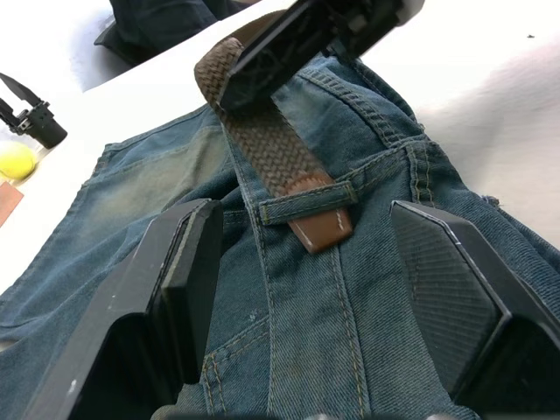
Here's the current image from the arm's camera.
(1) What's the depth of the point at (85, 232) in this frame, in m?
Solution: 0.365 meters
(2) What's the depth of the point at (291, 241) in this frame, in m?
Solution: 0.198 meters
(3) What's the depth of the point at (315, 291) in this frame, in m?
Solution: 0.176 meters
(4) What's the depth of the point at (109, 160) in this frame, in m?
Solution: 0.477 meters
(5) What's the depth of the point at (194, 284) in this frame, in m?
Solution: 0.065 meters
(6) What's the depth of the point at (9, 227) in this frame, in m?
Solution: 0.491 meters
